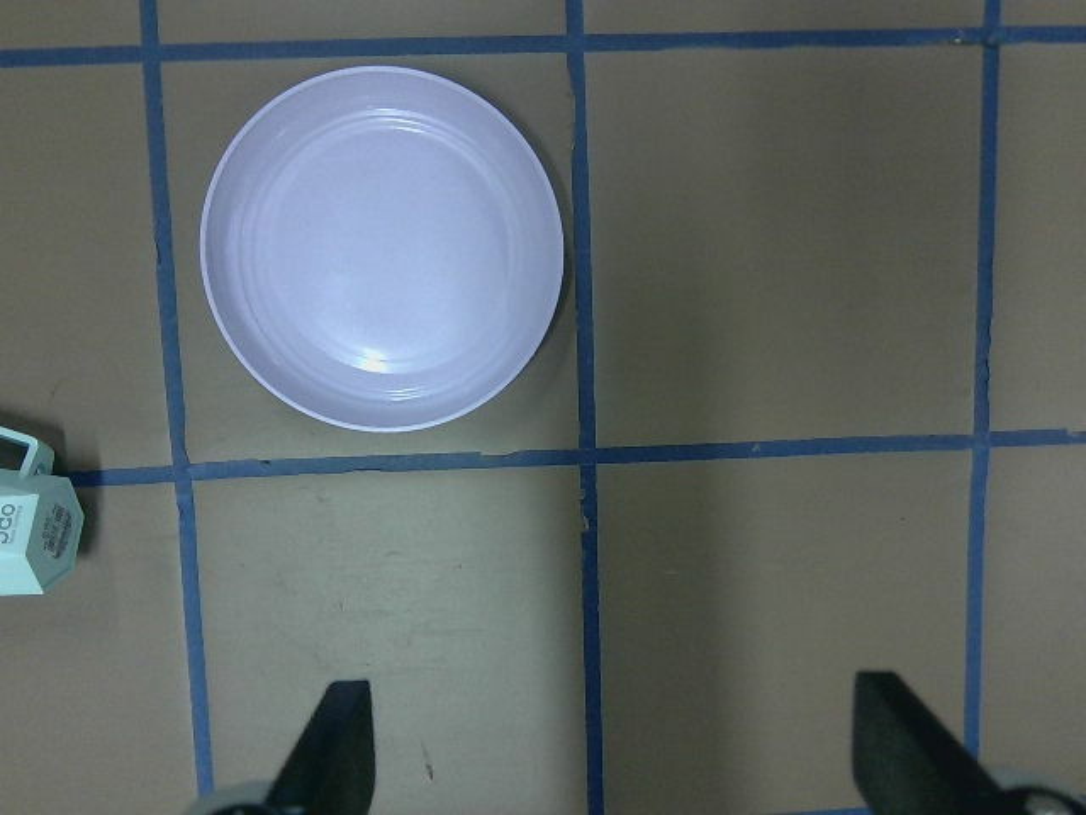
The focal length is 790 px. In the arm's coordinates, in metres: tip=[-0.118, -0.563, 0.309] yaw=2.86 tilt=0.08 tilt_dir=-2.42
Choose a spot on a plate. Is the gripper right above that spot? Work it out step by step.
Plate: pixel (382, 253)
Where the gripper would land: (551, 480)
Error right in the picture ≈ -0.094 m
Error up in the picture ≈ 0.135 m
Picture right, in the arm's axes = (cos(yaw), sin(yaw)) = (cos(2.86), sin(2.86)) = (-0.961, 0.278)
Picture up, in the arm's axes = (-sin(yaw), cos(yaw)) = (-0.278, -0.961)
Move = error right × picture right + error up × picture up = -0.094 × (-0.961, 0.278) + 0.135 × (-0.278, -0.961) = (0.053, -0.156) m
Target = tip + move = (-0.118, -0.563) + (0.053, -0.156) = (-0.065, -0.719) m
Distance to move = √(0.053² + (-0.156)²) = 0.165 m
Lined up (within 0.02 m)? 0.165 ≥ 0.02, so no
